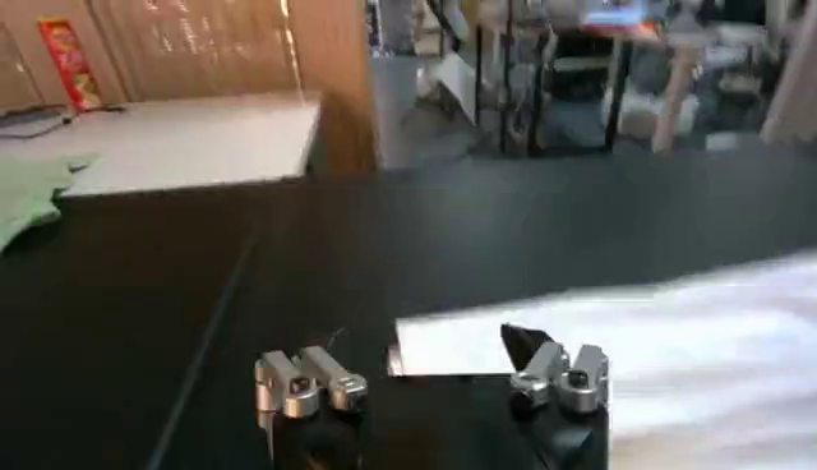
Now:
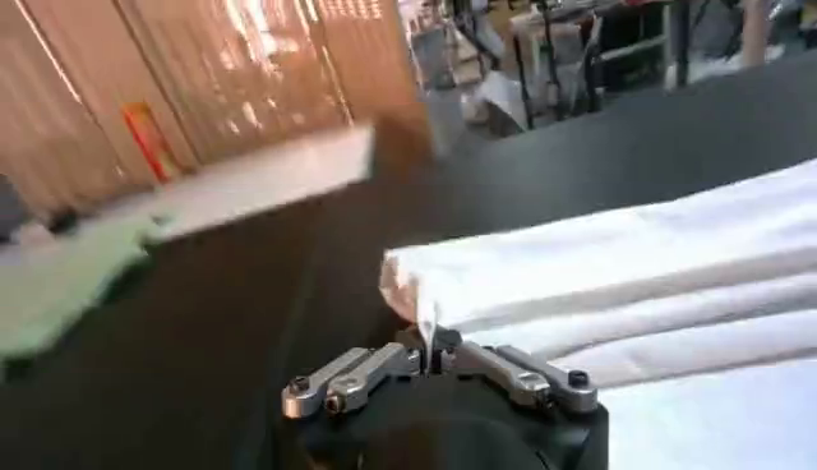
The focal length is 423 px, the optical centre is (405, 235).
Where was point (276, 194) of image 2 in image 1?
[208, 168]
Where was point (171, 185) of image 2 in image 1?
[90, 121]
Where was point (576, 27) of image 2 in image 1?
[534, 35]
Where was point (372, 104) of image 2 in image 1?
[323, 73]
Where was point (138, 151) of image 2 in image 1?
[51, 67]
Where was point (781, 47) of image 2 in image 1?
[697, 98]
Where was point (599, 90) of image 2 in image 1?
[546, 95]
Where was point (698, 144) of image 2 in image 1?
[587, 221]
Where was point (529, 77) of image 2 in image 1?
[485, 65]
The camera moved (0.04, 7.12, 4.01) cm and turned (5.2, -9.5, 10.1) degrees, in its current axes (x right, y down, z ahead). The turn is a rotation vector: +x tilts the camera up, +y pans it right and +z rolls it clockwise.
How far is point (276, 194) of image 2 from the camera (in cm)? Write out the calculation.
Same point in image 1: (208, 168)
Lens distortion: small
Corrected for the turn = (208, 168) rotated by (-5.2, 9.5, -10.1) degrees = (284, 237)
Disparity in y = 237 - 194 = 43 px
Pixels from centre = 237 - 235 = 2 px
Depth = (focal length * move down - pixels from centre * move ahead) / disparity = (423 * 7.12 - 2 * 4.01) / 43 = (3011.76 - 8.02) / 43 = 3003.74 / 43 = 69.9 cm
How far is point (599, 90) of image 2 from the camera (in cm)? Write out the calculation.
Same point in image 1: (546, 95)
Lens distortion: small
Corrected for the turn = (546, 95) rotated by (-5.2, 9.5, -10.1) degrees = (598, 99)
Disparity in y = 99 - 90 = 9 px, too small to triangulate
Depth: about 372.2 cm
